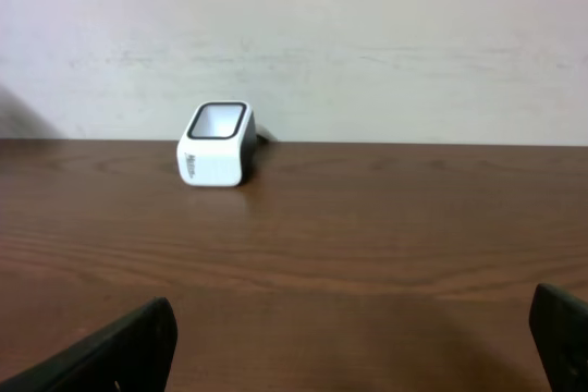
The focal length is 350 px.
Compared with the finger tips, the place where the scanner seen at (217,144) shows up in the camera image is higher.
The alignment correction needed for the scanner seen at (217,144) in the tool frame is 16.8 centimetres left and 6.0 centimetres down.
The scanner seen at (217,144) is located 41.1 centimetres from the end effector's fingertips.
